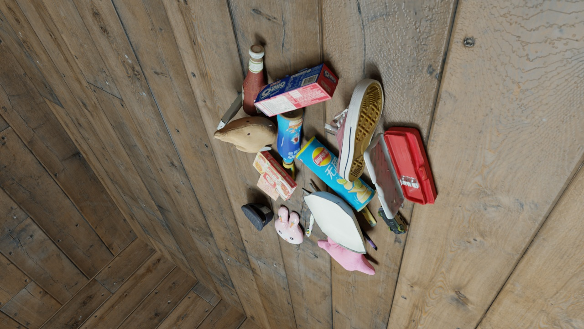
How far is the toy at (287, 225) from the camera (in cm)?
146.9
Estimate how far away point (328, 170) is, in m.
1.018
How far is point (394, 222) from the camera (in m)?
1.046
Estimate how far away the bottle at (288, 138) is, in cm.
108.4
